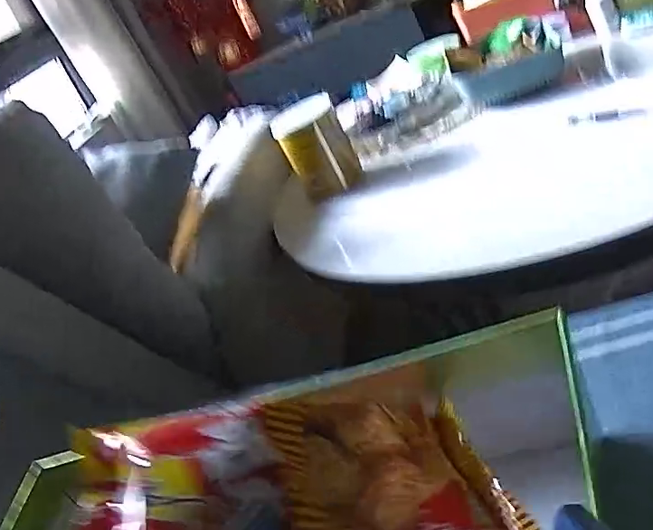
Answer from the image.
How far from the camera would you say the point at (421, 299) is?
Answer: 0.622 metres
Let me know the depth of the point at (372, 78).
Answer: 2.186 metres
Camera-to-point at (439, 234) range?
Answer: 0.656 metres
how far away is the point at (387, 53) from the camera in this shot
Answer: 2.143 metres
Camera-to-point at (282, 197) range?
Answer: 0.954 metres
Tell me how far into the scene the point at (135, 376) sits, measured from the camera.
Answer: 0.602 metres
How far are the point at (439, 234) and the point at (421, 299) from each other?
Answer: 0.075 metres
